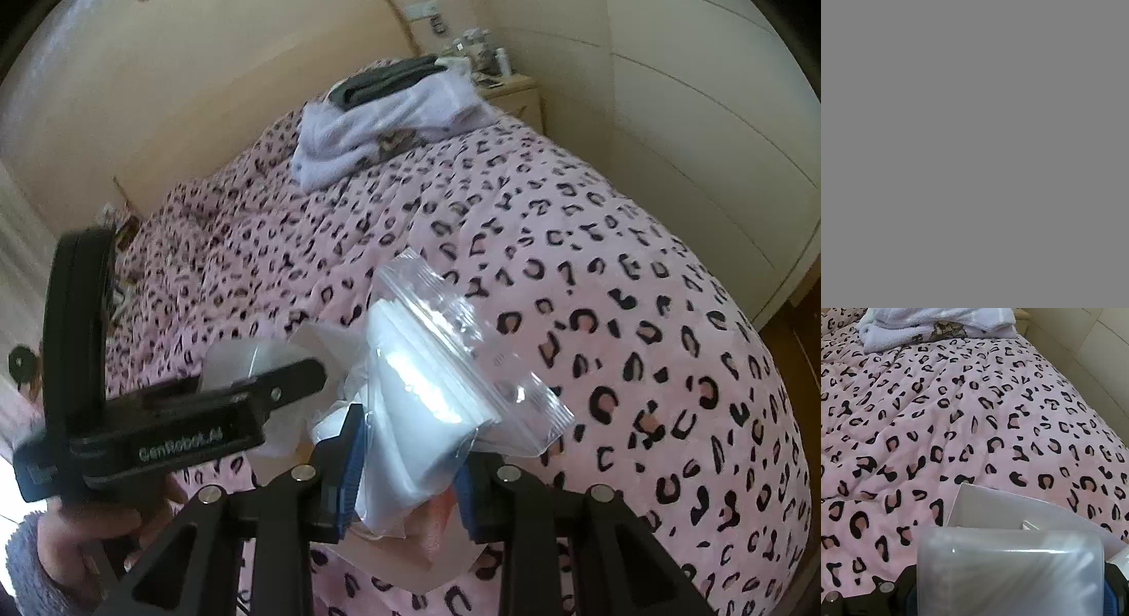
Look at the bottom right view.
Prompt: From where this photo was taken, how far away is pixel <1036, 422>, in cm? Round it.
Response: Approximately 44 centimeters

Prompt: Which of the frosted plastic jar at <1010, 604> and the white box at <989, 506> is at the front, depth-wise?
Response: The frosted plastic jar

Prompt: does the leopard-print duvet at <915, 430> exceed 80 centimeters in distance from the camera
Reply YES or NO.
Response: NO

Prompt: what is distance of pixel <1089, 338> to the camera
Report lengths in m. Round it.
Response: Approximately 0.88 meters

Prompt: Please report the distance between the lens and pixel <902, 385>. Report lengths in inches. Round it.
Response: Approximately 18 inches

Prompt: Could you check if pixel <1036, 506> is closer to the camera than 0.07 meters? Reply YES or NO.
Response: NO

